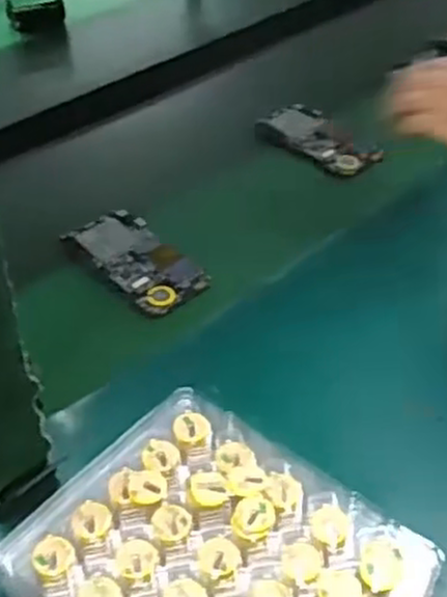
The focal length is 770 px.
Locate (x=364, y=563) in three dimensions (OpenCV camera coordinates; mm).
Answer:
(68, 128, 367)

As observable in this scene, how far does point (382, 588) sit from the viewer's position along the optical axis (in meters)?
0.364

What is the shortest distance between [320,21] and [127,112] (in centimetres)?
30.0

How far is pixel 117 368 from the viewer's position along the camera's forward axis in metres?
0.521

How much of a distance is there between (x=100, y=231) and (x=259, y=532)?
1.099 ft

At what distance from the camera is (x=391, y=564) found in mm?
372

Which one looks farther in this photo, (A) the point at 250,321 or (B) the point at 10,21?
(B) the point at 10,21

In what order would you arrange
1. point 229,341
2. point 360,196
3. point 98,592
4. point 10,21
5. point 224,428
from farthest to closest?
point 10,21 → point 360,196 → point 229,341 → point 224,428 → point 98,592

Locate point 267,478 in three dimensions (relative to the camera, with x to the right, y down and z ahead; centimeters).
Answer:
(2.3, 9.5, 40.3)

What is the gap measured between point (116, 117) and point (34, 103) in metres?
0.173

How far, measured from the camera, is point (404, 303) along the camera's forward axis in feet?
1.929

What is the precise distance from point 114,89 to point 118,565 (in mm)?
537

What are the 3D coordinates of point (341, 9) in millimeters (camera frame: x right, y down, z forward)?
(145, -352, 946)

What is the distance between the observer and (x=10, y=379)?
14.87 inches

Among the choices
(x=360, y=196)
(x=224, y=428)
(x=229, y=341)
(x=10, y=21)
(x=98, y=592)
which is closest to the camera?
(x=98, y=592)

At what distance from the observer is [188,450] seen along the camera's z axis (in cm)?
42.2

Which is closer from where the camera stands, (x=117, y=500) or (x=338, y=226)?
(x=117, y=500)

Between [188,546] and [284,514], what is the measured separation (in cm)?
5.3

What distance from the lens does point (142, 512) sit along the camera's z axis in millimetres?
391

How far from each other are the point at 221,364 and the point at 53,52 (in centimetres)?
53.7

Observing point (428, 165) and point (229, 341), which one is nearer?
point (229, 341)

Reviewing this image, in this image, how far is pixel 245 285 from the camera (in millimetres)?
606

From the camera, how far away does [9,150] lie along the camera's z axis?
0.724m
